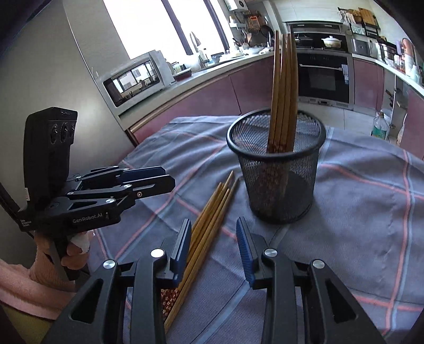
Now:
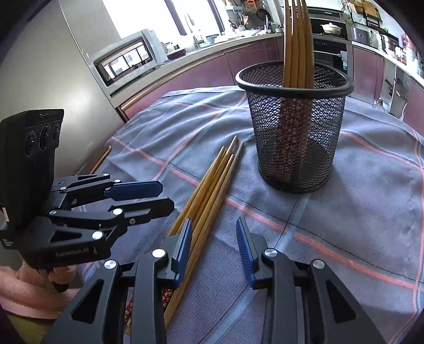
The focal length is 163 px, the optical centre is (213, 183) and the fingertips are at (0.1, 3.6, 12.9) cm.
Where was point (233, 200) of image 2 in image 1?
[226, 228]
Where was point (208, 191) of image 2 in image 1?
[207, 220]
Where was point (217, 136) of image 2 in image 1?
[217, 170]
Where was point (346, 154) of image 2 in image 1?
[328, 186]
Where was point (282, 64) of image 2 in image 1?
[268, 113]
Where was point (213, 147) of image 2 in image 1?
[213, 181]
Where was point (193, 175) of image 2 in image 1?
[196, 206]
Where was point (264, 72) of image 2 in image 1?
[254, 121]
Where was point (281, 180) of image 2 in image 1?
[265, 213]
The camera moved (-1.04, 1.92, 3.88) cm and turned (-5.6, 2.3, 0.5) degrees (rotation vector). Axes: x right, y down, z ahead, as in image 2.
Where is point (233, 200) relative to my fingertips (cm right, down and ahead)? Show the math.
Same point in image 1: (226, 228)
Lens distortion: small
Without the rotation = (226, 228) rotated by (5.6, -2.3, -0.5) degrees = (220, 211)
Disparity in x = 220 - 233 = -13 px
Pixels from centre = 220 - 213 = 7 px
Depth = (focal length * move right - pixels from centre * move ahead) / disparity = (163 * (-1.04) - 7 * 3.88) / (-13) = (-169.52 - 27.16) / (-13) = -196.68 / (-13) = 15.1 cm
Right of the camera = (x - centre x) * depth / focal length = (233 - 213) * 15.1 / 163 = 1.9 cm
Down from the camera = (y - centre y) * depth / focal length = (200 - 183) * 15.1 / 163 = 1.6 cm
Offset = (right, down, depth) - fingertips = (1.9, 1.6, 15.1) - (0.1, 3.6, 12.9) = (1.8, -2.0, 2.2) cm
Between the fingers? no
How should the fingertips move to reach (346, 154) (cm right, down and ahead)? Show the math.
Same point in image 1: (328, 186)
Lens distortion: too large to triangulate
Depth by eye ≈ 13.8 cm
Right of the camera ≈ 15.4 cm
Down from the camera ≈ -3.4 cm
Offset = (right, down, depth) - fingertips = (15.4, -3.4, 13.8) - (0.1, 3.6, 12.9) = (15.3, -7.0, 0.9) cm
Between the fingers? no
